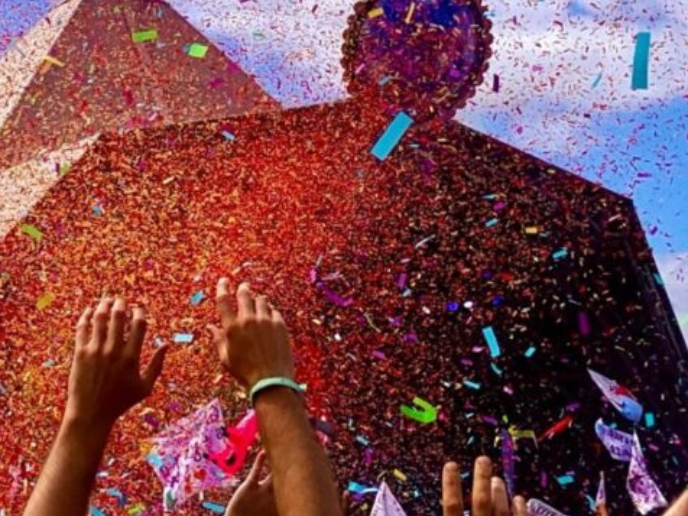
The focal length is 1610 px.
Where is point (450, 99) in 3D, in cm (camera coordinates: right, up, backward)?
(123, 185, -1881)

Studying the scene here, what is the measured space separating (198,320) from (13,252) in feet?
7.89

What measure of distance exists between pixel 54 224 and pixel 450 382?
4.95m

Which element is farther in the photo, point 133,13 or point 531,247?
point 133,13

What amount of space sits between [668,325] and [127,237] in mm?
8218

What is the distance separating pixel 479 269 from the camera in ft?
62.2

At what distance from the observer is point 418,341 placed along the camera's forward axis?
18.9m

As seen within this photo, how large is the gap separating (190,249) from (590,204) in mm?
5455

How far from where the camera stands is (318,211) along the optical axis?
60.3ft

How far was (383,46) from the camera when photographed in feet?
61.5

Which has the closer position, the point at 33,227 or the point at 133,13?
the point at 33,227

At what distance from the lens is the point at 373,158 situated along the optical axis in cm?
1875

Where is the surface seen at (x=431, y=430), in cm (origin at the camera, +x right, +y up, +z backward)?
(102, -201, -1890)

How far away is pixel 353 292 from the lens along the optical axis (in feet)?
61.4

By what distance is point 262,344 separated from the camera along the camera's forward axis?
2.16 meters

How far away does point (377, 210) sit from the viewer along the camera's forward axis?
61.0ft

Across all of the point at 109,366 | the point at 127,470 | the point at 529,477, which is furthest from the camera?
the point at 529,477

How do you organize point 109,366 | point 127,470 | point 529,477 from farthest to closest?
1. point 529,477
2. point 127,470
3. point 109,366

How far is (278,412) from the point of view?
2.11m

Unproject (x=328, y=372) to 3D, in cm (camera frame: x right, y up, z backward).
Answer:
(-17, -129, -1827)

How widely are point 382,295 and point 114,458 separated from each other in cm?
381

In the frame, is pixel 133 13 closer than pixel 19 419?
No

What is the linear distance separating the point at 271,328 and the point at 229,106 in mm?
20411
